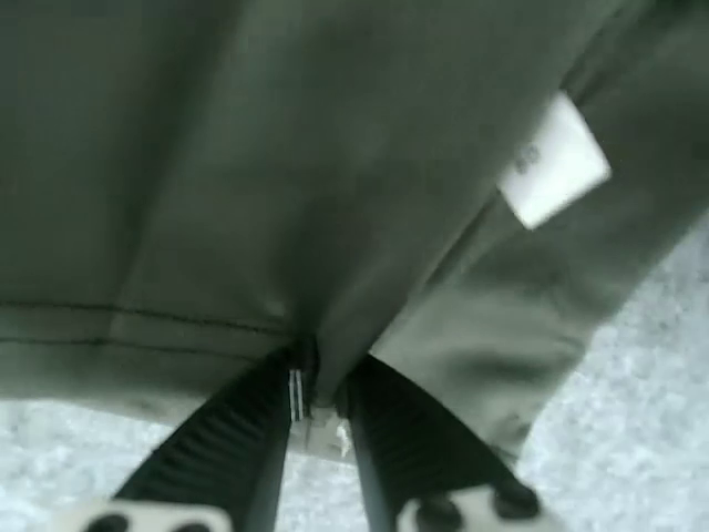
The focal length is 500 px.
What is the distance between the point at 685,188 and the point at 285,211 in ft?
0.304

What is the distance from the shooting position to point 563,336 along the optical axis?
0.420ft

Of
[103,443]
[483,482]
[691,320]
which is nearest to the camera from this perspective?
[483,482]

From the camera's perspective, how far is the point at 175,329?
0.112 m

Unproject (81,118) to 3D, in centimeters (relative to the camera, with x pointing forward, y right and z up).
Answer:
(9.1, -4.9, 2.7)

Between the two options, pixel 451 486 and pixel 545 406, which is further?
pixel 545 406

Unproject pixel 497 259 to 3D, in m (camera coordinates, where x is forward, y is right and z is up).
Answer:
(0.118, 0.034, 0.002)

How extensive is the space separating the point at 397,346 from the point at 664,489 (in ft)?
0.408

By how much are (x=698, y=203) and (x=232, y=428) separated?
0.383ft

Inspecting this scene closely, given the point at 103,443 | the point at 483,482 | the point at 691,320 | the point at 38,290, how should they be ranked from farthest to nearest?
the point at 691,320, the point at 103,443, the point at 38,290, the point at 483,482

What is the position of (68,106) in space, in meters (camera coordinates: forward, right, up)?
(0.090, -0.051, 0.029)

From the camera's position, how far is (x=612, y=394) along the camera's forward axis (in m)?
0.151

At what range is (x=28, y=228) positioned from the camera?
0.097 meters

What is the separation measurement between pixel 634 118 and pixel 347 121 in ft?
0.205

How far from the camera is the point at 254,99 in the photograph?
0.095 m

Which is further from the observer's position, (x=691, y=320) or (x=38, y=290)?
(x=691, y=320)

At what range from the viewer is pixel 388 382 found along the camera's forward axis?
11.2cm

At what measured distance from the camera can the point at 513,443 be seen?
0.142 meters

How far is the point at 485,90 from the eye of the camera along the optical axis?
10.1 centimetres

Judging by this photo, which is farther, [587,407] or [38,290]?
[587,407]

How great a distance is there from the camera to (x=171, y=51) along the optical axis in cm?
9.0

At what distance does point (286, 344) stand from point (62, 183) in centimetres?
5.7
